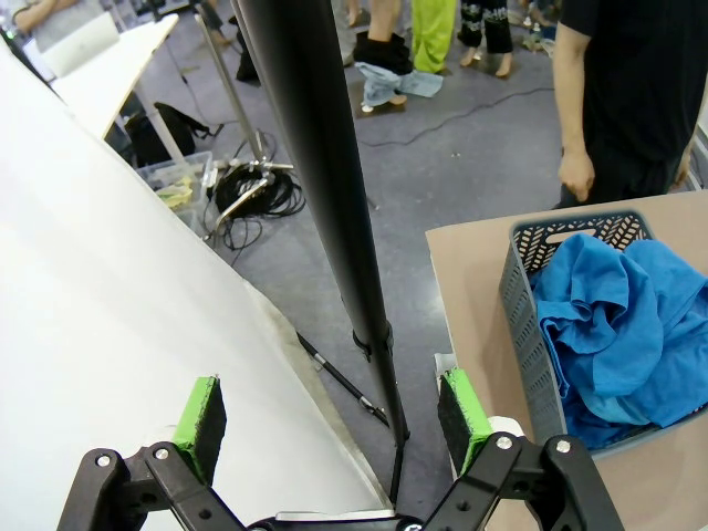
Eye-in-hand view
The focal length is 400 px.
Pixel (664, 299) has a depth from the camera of 36.6cm.
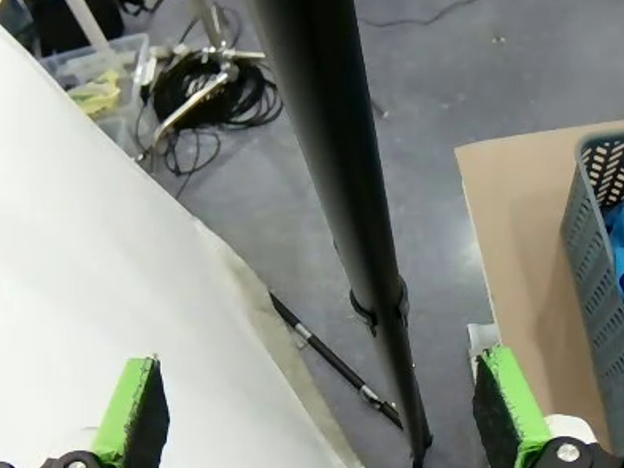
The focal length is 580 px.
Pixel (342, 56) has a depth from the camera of 14.3cm.
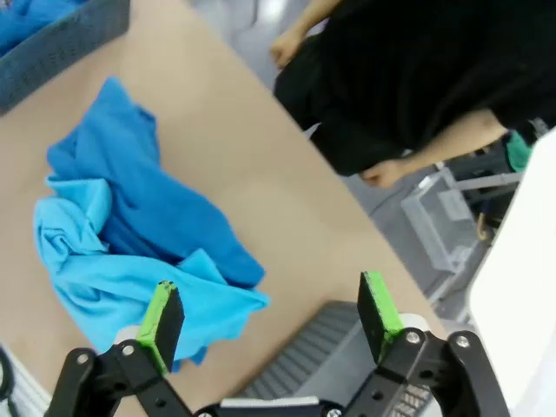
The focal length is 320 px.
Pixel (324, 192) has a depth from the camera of 51.8cm.
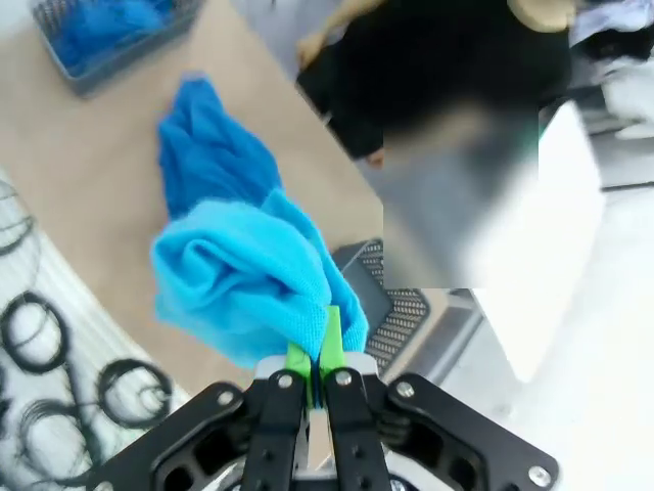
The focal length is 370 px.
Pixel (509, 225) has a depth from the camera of 110.8cm.
